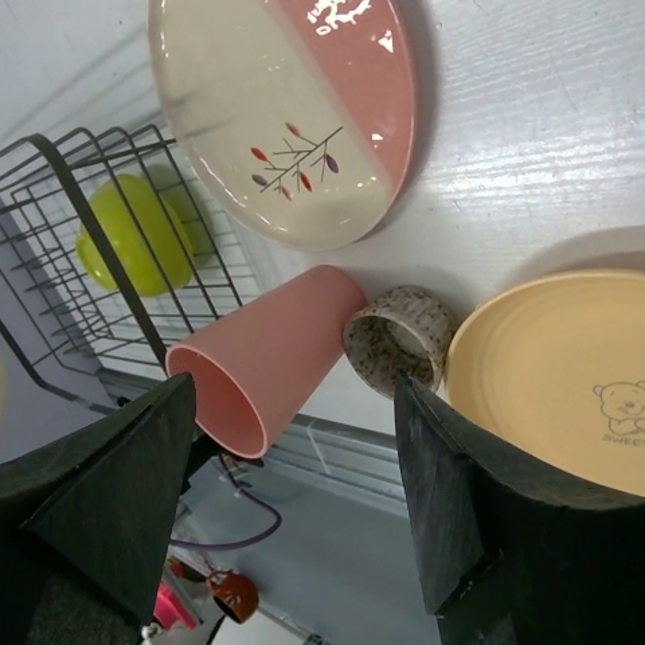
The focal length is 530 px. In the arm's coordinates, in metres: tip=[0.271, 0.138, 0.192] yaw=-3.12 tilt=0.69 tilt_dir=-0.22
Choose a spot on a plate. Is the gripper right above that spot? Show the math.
Plate: at (290, 101)
Spot straight below the gripper: (538, 166)
Gap right in the image: about -0.150 m
Gap up in the image: about 0.001 m
Image right, in the arm's axes = (cos(yaw), sin(yaw)) = (cos(-3.12), sin(-3.12)) = (-1.000, -0.022)
Image up, in the arm's axes = (-sin(yaw), cos(yaw)) = (0.022, -1.000)
Move = gap right * image right + gap up * image up = -0.150 * (-1.000, -0.022) + 0.001 * (0.022, -1.000) = (0.150, 0.002) m
Target = tip + move = (0.271, 0.138) + (0.150, 0.002) = (0.421, 0.140) m
Length of the move = sqrt(0.150^2 + 0.002^2) = 0.150 m
Lined up (within 0.02 m)? 0.150 >= 0.02, so no
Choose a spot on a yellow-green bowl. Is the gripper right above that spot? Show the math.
Yellow-green bowl: at (117, 222)
Spot straight below the gripper: (538, 166)
Gap right in the image: about -0.276 m
Gap up in the image: about -0.100 m
Image right, in the arm's axes = (cos(yaw), sin(yaw)) = (cos(-3.12), sin(-3.12)) = (-1.000, -0.022)
Image up, in the arm's axes = (-sin(yaw), cos(yaw)) = (0.022, -1.000)
Move = gap right * image right + gap up * image up = -0.276 * (-1.000, -0.022) + (-0.100) * (0.022, -1.000) = (0.274, 0.106) m
Target = tip + move = (0.271, 0.138) + (0.274, 0.106) = (0.545, 0.244) m
Length of the move = sqrt(0.274^2 + 0.106^2) = 0.294 m
Lined up (within 0.02 m)? 0.294 >= 0.02, so no
